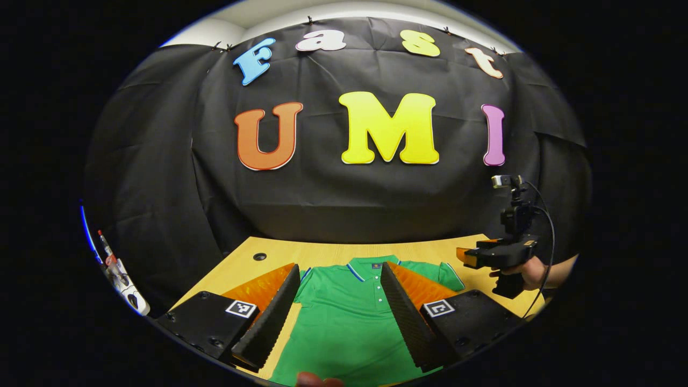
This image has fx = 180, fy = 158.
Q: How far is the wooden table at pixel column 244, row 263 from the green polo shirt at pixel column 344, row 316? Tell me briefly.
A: I get 39.3 cm.
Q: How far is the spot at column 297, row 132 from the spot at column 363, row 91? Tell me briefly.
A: I get 28.7 cm.
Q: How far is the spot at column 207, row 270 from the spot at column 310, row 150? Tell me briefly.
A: I get 82.6 cm.
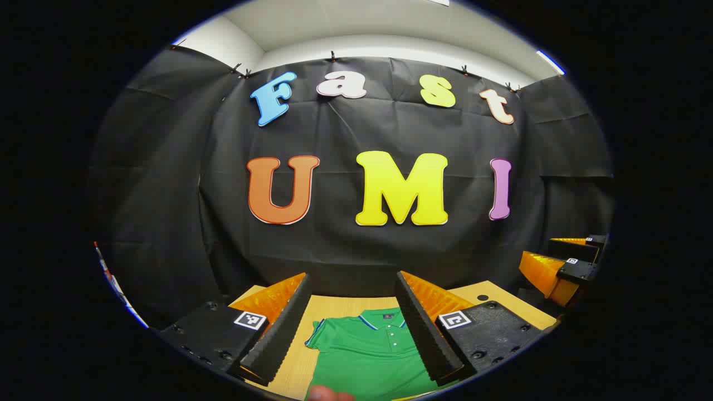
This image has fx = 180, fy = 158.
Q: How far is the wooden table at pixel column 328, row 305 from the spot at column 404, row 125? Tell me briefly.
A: I get 80.4 cm.
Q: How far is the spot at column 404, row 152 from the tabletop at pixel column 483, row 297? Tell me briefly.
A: I get 70.3 cm.
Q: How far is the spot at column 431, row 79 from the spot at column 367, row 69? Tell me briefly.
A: I get 31.8 cm.
